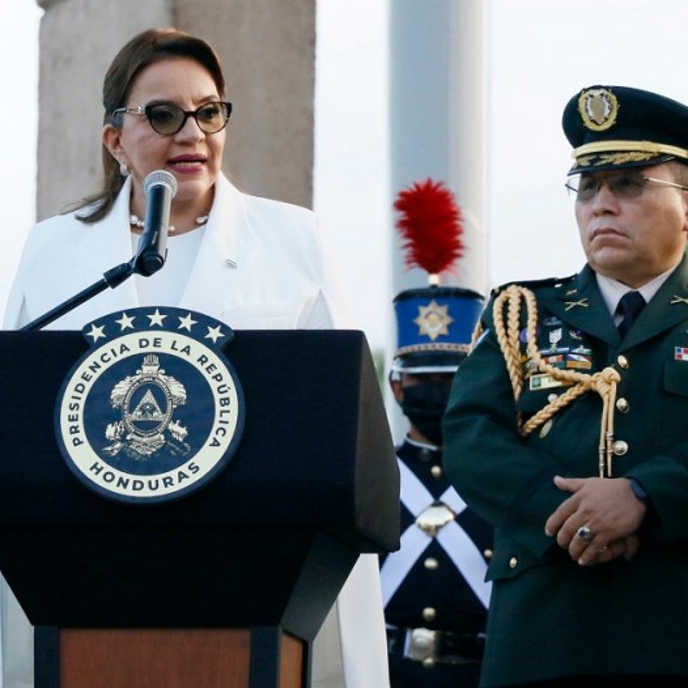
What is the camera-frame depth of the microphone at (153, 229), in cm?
707.8
